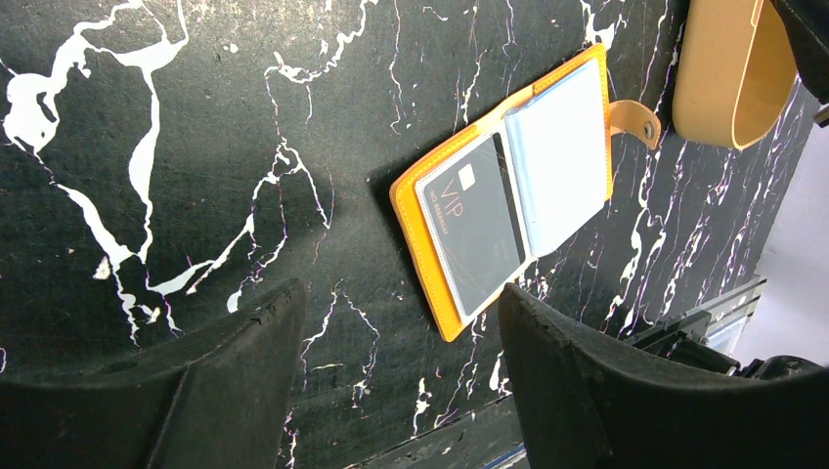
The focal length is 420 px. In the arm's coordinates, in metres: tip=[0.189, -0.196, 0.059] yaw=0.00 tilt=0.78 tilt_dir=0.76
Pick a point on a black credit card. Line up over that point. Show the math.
Black credit card: at (464, 191)
Spot straight below the gripper: (339, 247)
Error right in the image ≈ 0.061 m
Error up in the image ≈ 0.018 m
Image right, in the arm's axes = (cos(yaw), sin(yaw)) = (cos(0.00), sin(0.00)) = (1.000, 0.000)
Image up, in the arm's axes = (-sin(yaw), cos(yaw)) = (0.000, 1.000)
Move = error right · image right + error up · image up = 0.061 · (1.000, 0.000) + 0.018 · (0.000, 1.000) = (0.061, 0.018) m
New position = tip + move = (0.189, -0.196) + (0.061, 0.018) = (0.250, -0.178) m
Length of the move = √(0.061² + 0.018²) = 0.064 m
Lined up already (within 0.02 m)? 0.064 ≥ 0.02, so no
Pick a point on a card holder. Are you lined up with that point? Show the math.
Card holder: at (499, 194)
Spot straight below the gripper: (339, 247)
Error right in the image ≈ 0.086 m
Error up in the image ≈ 0.012 m
Image right, in the arm's axes = (cos(yaw), sin(yaw)) = (cos(0.00), sin(0.00)) = (1.000, 0.000)
Image up, in the arm's axes = (-sin(yaw), cos(yaw)) = (0.000, 1.000)
Move = error right · image right + error up · image up = 0.086 · (1.000, 0.000) + 0.012 · (0.000, 1.000) = (0.086, 0.012) m
New position = tip + move = (0.189, -0.196) + (0.086, 0.012) = (0.275, -0.184) m
Length of the move = √(0.086² + 0.012²) = 0.087 m
Lined up (within 0.02 m)? 0.087 ≥ 0.02, so no
